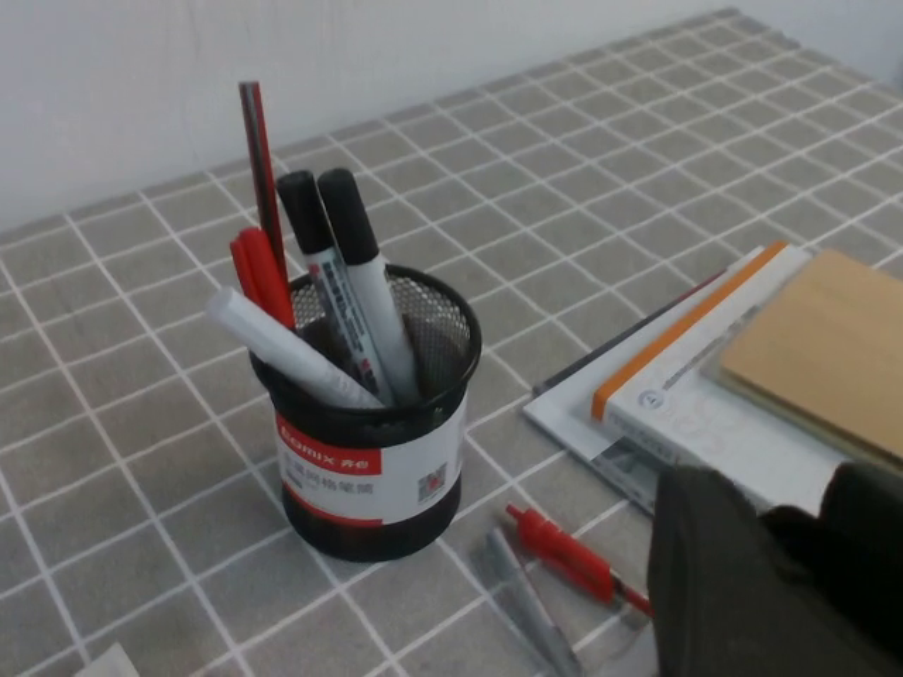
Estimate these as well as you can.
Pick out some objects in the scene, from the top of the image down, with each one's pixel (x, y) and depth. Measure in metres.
- white marker: [298, 192], 0.329 m
- black-capped whiteboard marker: [356, 241], 0.337 m
- red pen: [241, 263], 0.318 m
- red pen: [273, 292], 0.326 m
- white marker: [246, 320], 0.300 m
- brown notebook: [826, 350], 0.437 m
- white book: [662, 399], 0.421 m
- white book: [562, 411], 0.436 m
- black mesh pen holder: [359, 484], 0.334 m
- red pen: [541, 536], 0.372 m
- grey pen: [541, 628], 0.345 m

